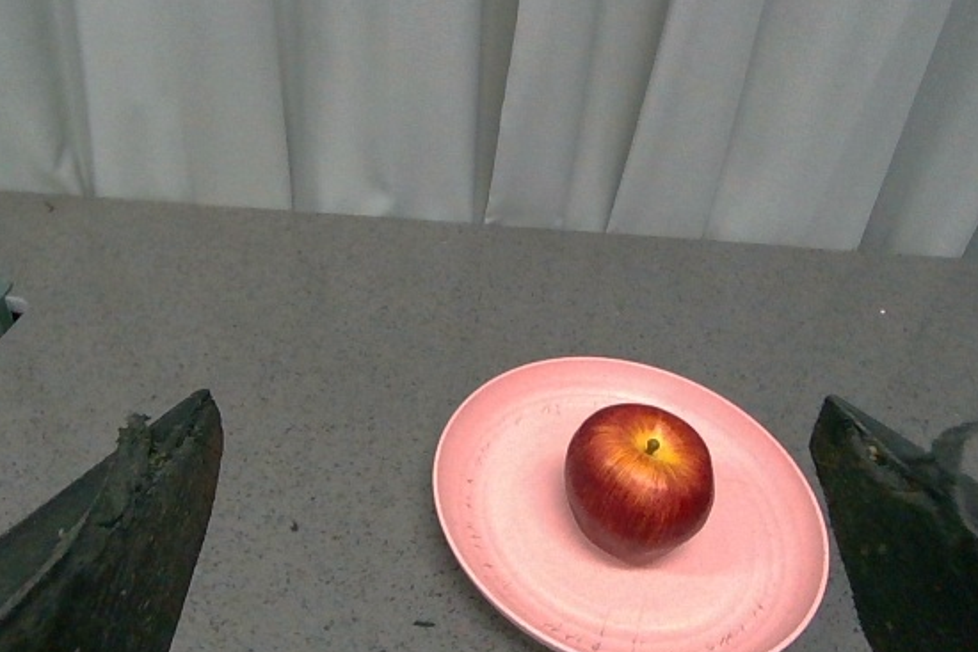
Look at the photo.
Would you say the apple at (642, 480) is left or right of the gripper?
right

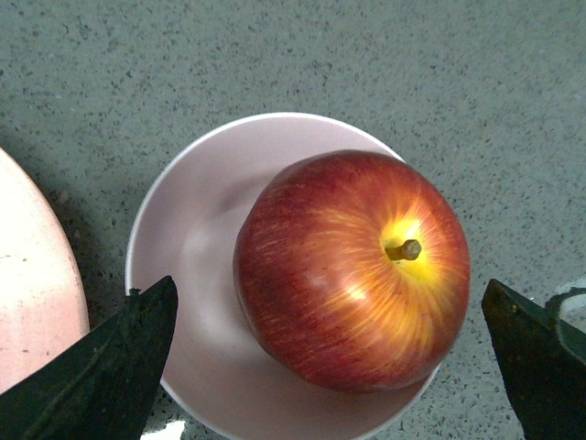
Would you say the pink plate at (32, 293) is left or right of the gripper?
left

